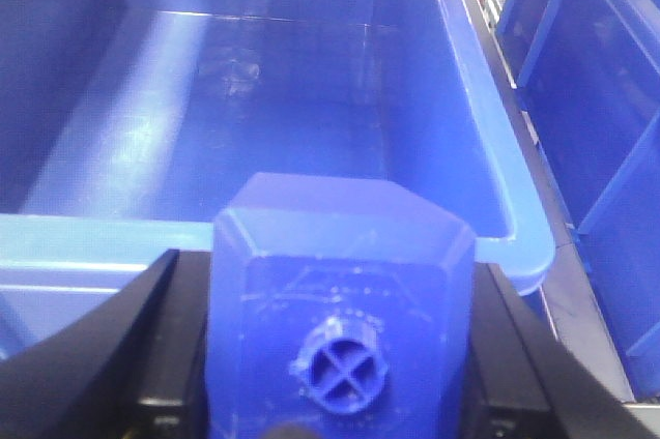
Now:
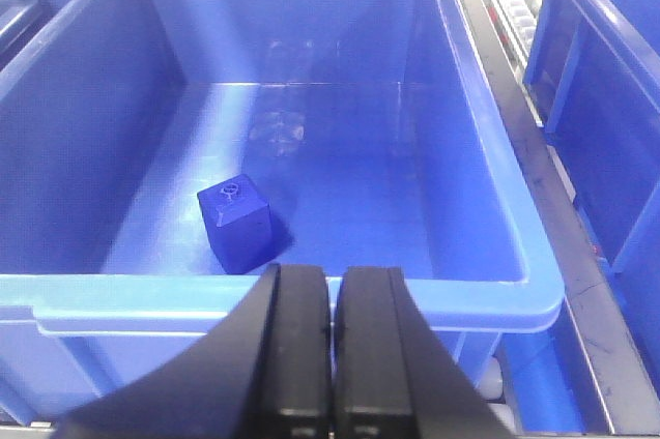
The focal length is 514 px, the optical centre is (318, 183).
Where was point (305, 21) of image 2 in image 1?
out of view
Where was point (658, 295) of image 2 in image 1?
[626, 258]
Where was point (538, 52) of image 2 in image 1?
out of view
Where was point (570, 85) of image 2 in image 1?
[546, 35]
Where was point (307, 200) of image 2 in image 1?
[260, 145]
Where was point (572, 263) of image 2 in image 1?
hidden
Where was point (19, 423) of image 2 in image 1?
out of view
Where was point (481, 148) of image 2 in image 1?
[463, 88]
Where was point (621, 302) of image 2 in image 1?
[584, 264]
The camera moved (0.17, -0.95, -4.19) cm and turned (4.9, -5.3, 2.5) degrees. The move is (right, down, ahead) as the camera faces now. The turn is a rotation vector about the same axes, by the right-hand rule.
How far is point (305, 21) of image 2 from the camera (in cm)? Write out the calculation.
Same point in image 1: out of view, so can't triangulate
Estimated depth ≈ 60.8 cm
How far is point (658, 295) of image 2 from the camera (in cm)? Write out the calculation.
Same point in image 1: (626, 258)
Lens distortion: small
Without the rotation = (626, 258) rotated by (-4.9, 5.3, -2.5) degrees = (705, 294)
Parallax in x = 705 − 658 = 47 px
Pixels from centre = 705 − 318 = 387 px
Depth = (focal length × move right − pixels from centre × move ahead) ÷ parallax = (514 × 0.17 − 387 × (-4.19)) ÷ 47 = (87.38 − (-1621.53)) ÷ 47 = 1708.91 ÷ 47 = 36.4 cm
